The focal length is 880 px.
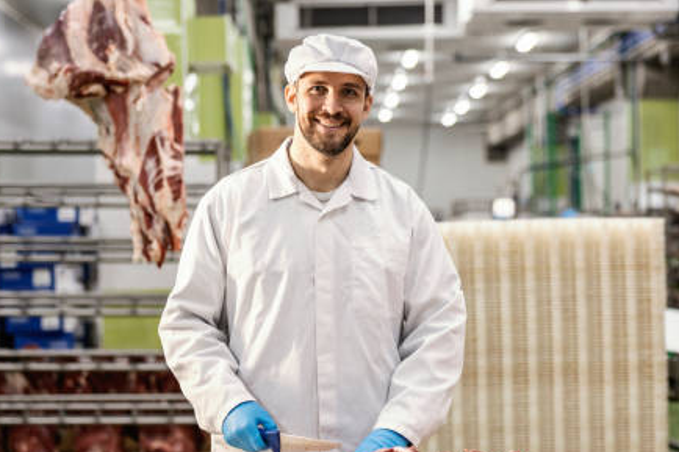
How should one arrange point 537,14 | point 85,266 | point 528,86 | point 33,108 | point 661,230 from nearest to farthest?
point 661,230 < point 85,266 < point 537,14 < point 33,108 < point 528,86

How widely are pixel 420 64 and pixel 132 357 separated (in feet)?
42.3

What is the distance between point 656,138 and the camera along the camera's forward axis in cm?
1455

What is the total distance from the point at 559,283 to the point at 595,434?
22.8 inches

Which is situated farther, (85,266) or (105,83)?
(85,266)

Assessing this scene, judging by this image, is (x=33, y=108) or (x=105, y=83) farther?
(x=33, y=108)

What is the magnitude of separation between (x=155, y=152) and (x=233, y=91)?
187 inches

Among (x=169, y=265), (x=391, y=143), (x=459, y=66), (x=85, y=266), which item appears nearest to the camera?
(x=169, y=265)

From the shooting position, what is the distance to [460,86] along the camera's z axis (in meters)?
20.1

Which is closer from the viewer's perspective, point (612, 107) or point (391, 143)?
point (612, 107)

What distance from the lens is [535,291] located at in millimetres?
3219

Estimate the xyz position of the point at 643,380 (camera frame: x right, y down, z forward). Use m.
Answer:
(1.13, 0.57, 3.22)

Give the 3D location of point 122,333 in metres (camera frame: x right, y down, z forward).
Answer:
(-1.43, 0.72, 5.82)

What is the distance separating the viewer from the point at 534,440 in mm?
3230

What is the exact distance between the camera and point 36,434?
14.6 feet

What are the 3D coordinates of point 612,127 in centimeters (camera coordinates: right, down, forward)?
(511, -184, 1637)

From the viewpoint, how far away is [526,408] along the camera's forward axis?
322cm

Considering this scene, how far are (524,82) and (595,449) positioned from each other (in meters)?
17.8

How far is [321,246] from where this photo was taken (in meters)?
2.20

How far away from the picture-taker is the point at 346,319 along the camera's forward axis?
7.21 feet

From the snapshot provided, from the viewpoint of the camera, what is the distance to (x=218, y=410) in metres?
2.01

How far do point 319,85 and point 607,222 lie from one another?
5.08 ft

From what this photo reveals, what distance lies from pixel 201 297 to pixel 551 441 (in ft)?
5.46
